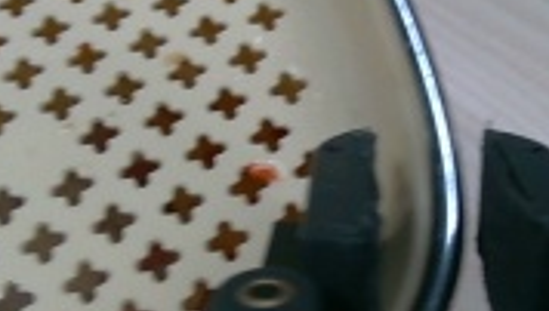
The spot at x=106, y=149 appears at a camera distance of 0.168 m.
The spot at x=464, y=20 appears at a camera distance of 0.261 m.
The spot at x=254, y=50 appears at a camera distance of 0.174 m.
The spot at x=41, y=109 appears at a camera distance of 0.175 m.
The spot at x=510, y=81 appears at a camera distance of 0.248 m.
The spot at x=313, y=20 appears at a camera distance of 0.173 m.
